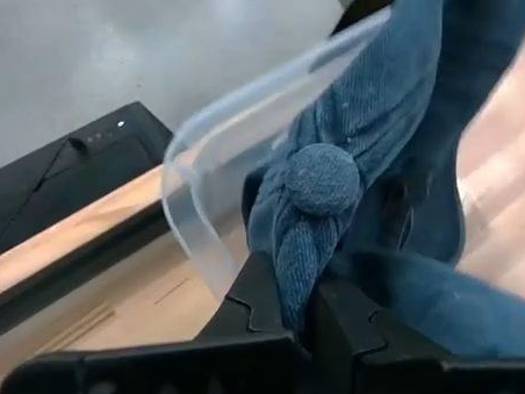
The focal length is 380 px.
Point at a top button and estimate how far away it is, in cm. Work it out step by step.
Pixel: (323, 176)
Edge pixels: (286, 179), (359, 179)
Apparent span = 359 − 286 = 73 px
Actual span ≈ 1.7 cm
Depth = focal length × actual span / apparent span = 380 × 1.7 / 73 = 8.8 cm
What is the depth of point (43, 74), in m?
1.07
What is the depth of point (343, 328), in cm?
6.5
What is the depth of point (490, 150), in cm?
34.4
